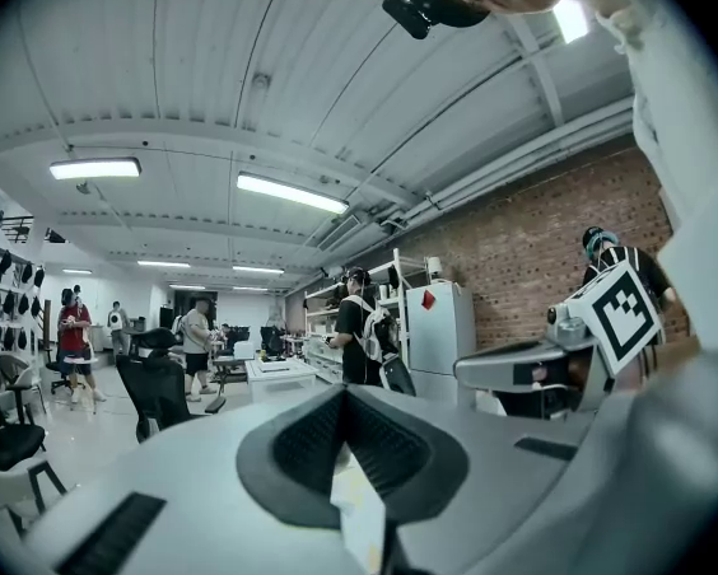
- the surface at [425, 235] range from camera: 2.61 meters
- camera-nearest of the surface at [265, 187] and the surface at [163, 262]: the surface at [265, 187]
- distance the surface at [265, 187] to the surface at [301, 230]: 1.74 meters
